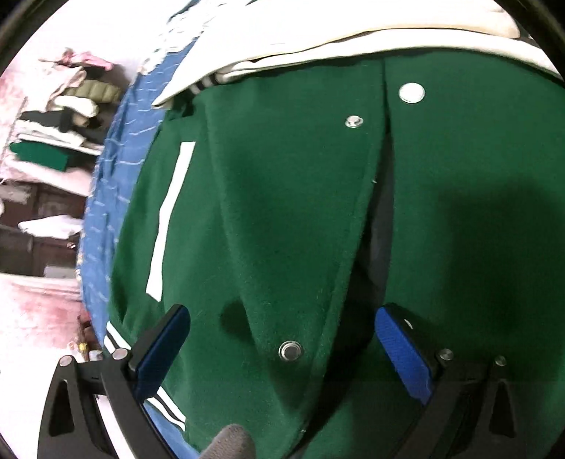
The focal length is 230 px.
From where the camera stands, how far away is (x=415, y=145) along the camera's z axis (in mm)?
87

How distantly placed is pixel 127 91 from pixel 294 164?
0.83 metres

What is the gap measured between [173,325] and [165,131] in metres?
0.22

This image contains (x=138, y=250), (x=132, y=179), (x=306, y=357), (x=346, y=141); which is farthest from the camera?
(x=132, y=179)

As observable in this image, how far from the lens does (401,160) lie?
0.09 meters

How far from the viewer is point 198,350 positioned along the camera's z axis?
112 millimetres

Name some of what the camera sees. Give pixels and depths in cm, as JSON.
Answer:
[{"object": "green jacket", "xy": [287, 218], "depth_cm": 10.6}, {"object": "blue striped cloth", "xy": [106, 196], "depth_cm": 38.1}]

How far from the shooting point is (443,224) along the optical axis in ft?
0.25

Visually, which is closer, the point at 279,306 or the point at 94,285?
the point at 279,306

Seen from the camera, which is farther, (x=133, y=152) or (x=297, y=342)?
(x=133, y=152)

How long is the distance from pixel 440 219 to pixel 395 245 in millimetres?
24

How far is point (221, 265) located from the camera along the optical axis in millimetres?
120

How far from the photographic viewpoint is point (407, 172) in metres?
0.09

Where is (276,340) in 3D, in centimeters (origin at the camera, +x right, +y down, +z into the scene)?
(-0.2, 4.9, 9.0)

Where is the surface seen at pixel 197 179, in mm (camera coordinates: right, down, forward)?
(-61, -37, 151)

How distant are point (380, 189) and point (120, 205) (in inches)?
14.17

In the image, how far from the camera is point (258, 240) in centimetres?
10.4

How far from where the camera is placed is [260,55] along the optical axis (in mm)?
140
